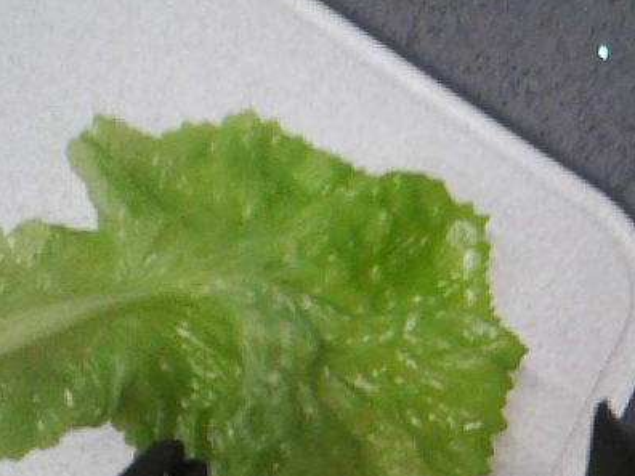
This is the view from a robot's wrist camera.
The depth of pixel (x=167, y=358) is 19.0 centimeters.
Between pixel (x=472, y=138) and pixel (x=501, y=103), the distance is 2.7 centimeters.
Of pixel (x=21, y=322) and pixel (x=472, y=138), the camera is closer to pixel (x=21, y=322).
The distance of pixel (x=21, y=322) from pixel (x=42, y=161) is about 5.8 centimeters.
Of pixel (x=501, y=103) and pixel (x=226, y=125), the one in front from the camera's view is pixel (x=226, y=125).
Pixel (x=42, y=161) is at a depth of 22.5 centimeters.
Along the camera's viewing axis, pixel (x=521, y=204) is 24.5 centimeters out.
